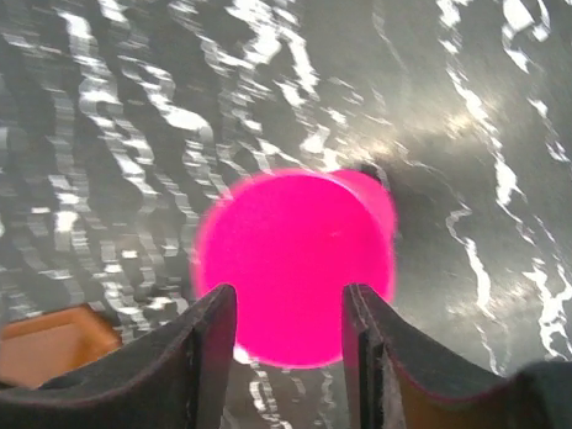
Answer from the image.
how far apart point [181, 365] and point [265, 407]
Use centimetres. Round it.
33 cm
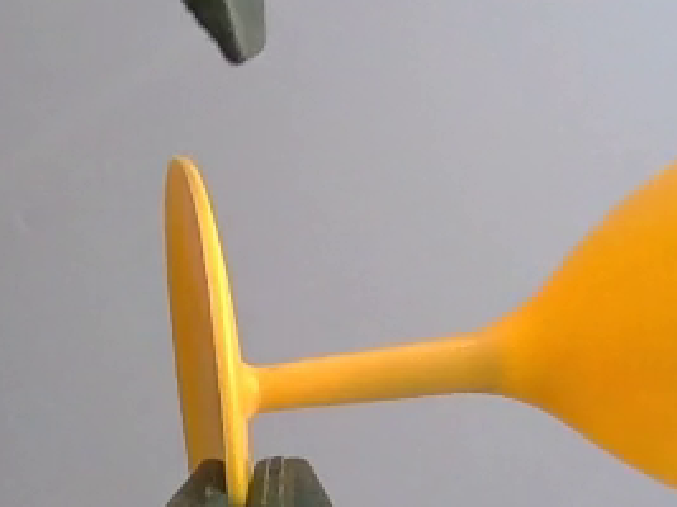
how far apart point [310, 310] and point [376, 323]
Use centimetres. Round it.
4 cm
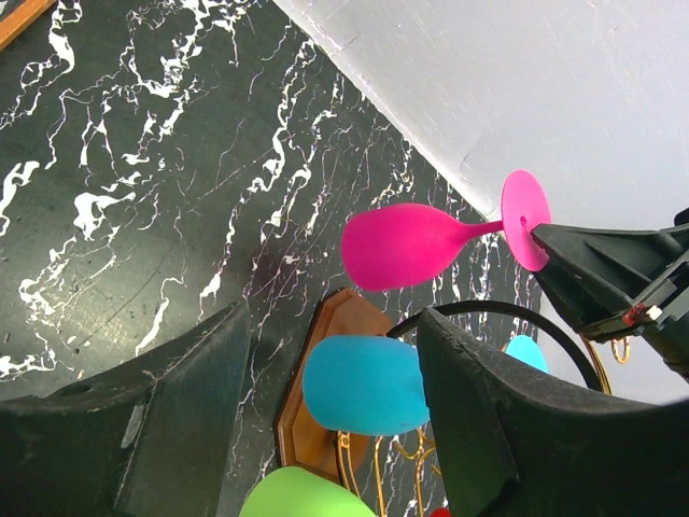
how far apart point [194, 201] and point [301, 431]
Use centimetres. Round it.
26 cm
